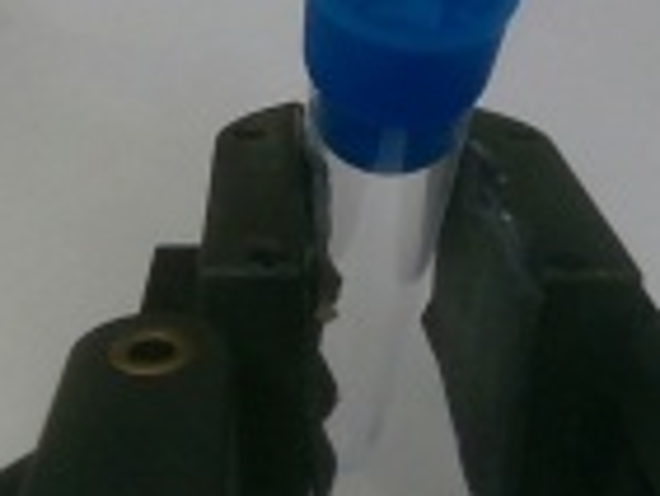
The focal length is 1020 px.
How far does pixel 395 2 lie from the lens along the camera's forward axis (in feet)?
0.221

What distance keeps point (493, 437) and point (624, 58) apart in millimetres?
230

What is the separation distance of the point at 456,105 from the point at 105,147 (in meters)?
0.205

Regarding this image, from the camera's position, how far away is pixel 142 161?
0.262 metres

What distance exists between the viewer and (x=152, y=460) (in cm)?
6.1

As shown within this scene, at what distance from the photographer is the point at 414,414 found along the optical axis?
0.237 m

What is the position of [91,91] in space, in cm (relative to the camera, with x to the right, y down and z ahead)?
(-6.5, -4.3, 27.1)

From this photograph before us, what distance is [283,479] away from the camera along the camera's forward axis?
0.081 meters

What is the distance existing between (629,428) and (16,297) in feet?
0.633

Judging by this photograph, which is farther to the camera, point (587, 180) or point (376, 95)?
point (587, 180)

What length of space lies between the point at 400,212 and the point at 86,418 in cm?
3.1

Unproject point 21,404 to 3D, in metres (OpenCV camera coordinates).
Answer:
(-0.069, 0.035, 0.229)

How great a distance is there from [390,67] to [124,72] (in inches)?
8.71

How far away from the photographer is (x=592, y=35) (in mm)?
296

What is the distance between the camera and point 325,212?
0.085 metres

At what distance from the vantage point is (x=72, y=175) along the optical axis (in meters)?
0.258

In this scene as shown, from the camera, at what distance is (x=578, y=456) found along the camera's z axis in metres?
0.082

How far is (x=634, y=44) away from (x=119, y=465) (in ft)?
0.868

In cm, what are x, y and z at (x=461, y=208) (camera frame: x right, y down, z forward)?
(1.2, -0.4, 9.4)
